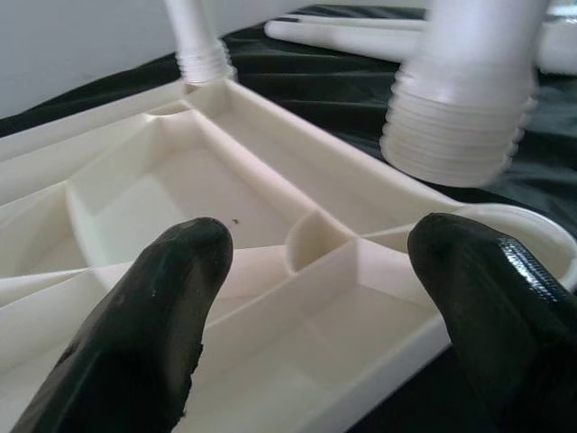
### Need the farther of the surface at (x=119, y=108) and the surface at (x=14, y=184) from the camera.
the surface at (x=119, y=108)

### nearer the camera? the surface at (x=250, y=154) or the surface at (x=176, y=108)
the surface at (x=250, y=154)

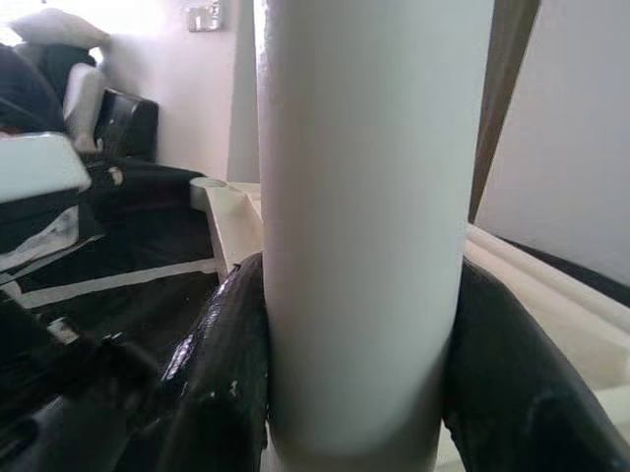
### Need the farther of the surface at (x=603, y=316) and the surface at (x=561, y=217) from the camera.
the surface at (x=561, y=217)

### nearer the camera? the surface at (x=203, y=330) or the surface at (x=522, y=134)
the surface at (x=203, y=330)

